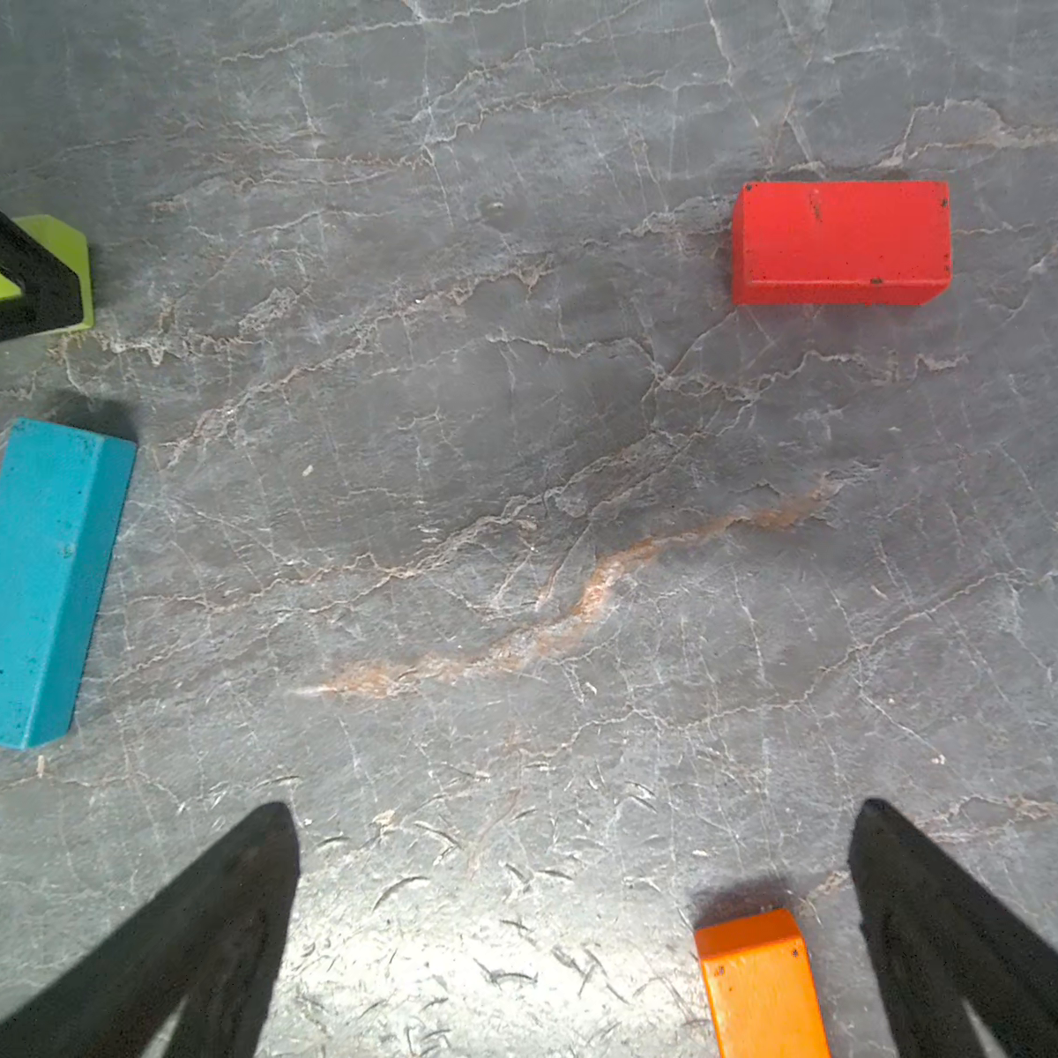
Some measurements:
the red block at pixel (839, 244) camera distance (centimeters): 18
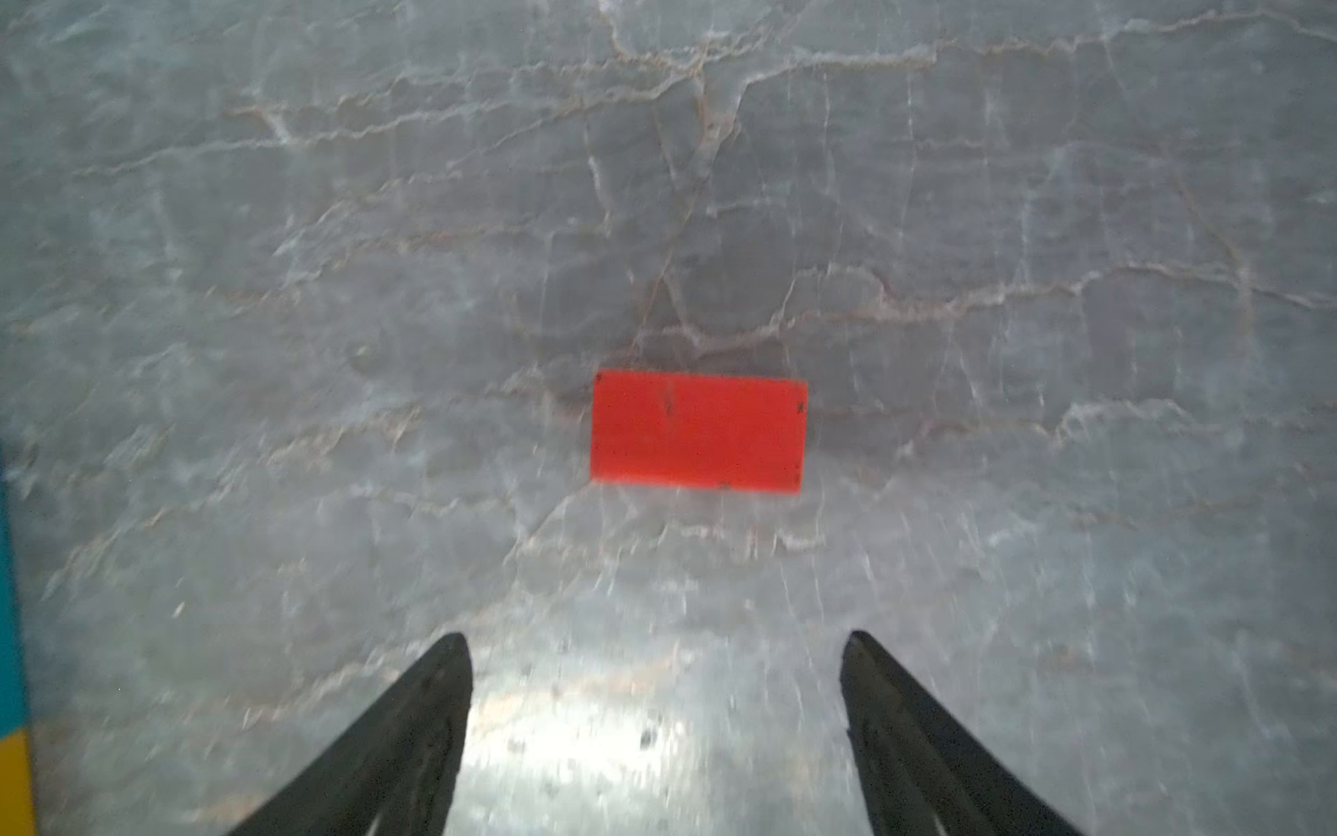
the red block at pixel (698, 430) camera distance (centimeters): 13
